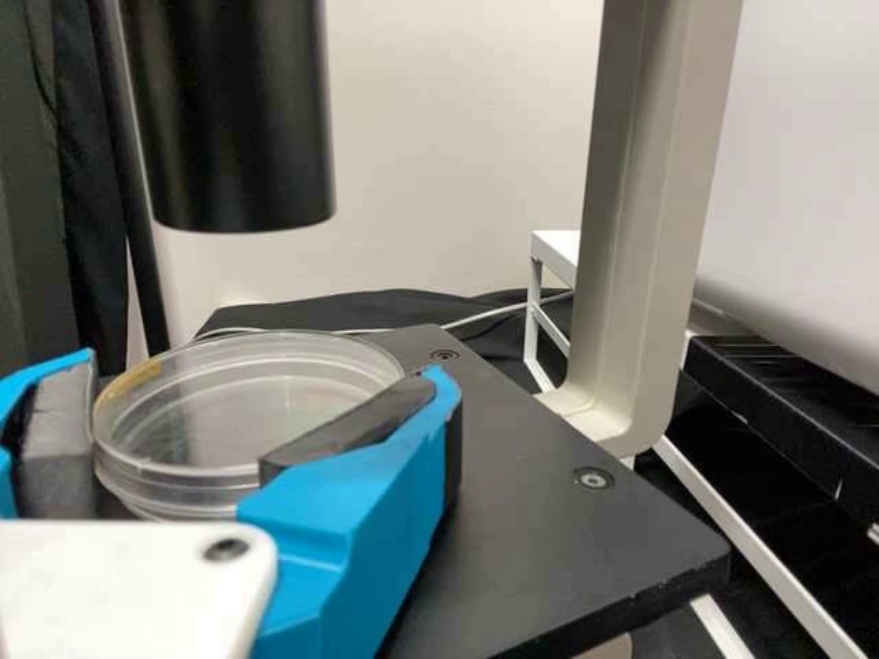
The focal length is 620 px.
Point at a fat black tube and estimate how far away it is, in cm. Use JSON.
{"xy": [232, 124], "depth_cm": 13.6}
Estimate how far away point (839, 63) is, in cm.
25.3
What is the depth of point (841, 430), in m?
0.263
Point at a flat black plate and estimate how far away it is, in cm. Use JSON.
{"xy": [550, 537], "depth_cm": 16.8}
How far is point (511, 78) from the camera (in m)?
0.836
